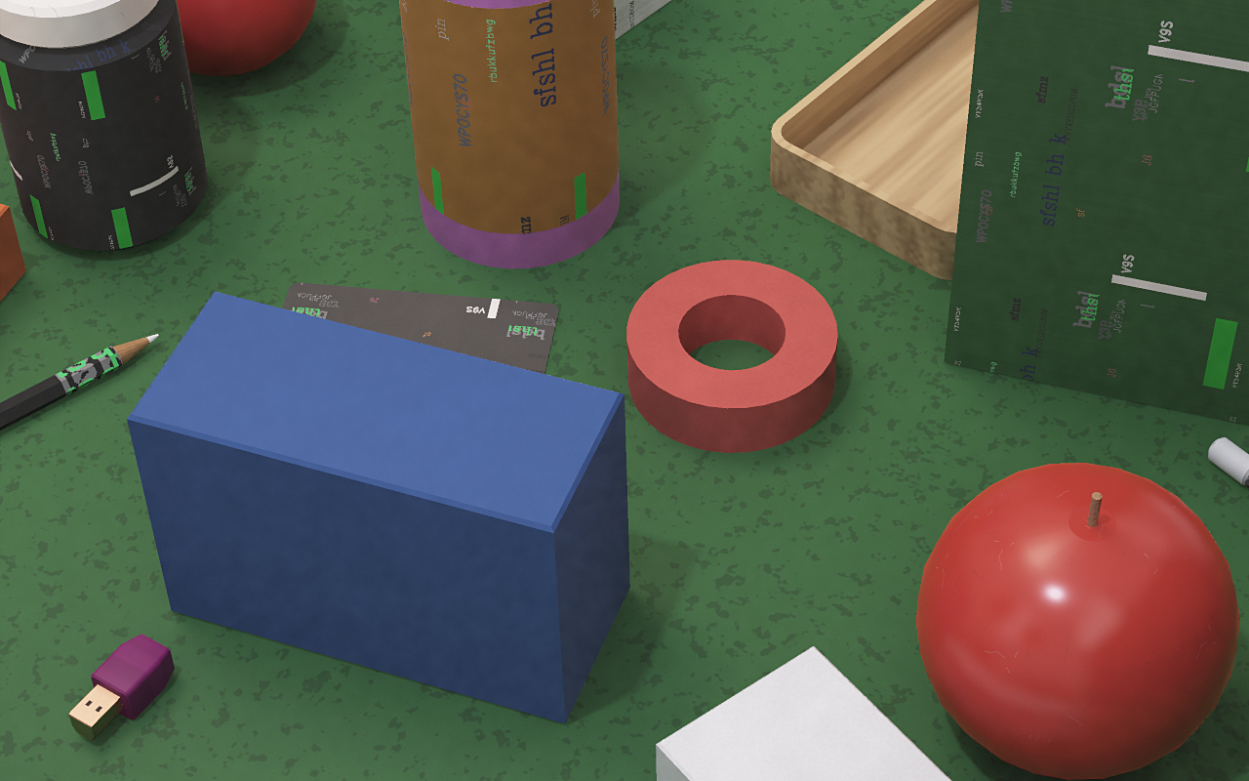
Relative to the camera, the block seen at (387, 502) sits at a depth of 648 millimeters.
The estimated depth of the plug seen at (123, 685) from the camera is 687 millimeters.
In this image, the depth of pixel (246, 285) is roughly 812 millimeters.
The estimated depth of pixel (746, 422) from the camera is 748 millimeters.
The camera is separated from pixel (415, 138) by 805 millimeters.
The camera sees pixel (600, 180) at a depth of 806 millimeters.
